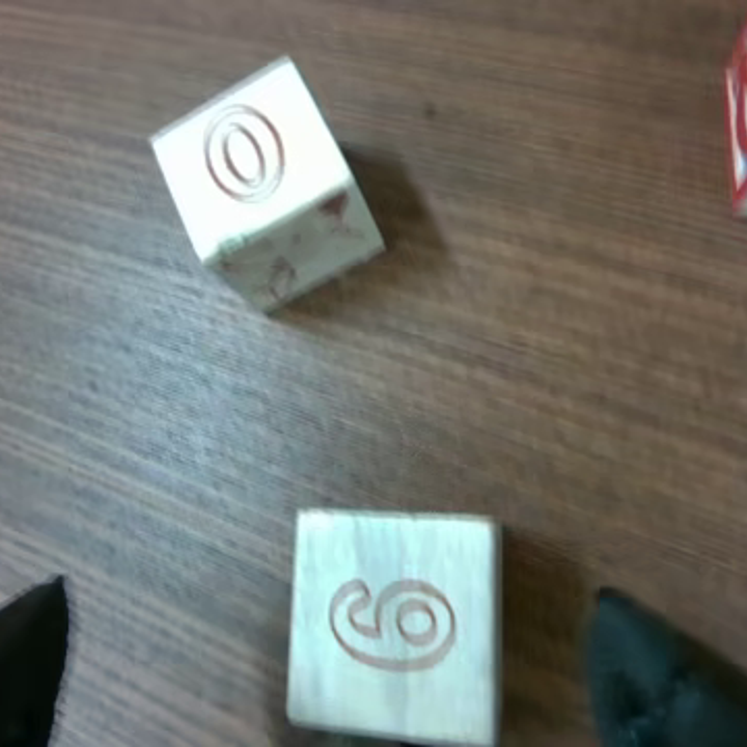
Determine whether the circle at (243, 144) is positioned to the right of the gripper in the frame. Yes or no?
no
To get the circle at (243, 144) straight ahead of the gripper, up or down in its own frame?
up
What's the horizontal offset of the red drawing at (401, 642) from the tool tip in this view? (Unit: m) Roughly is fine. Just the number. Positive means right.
+0.01
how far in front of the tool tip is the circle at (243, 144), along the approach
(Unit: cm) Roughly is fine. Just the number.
6
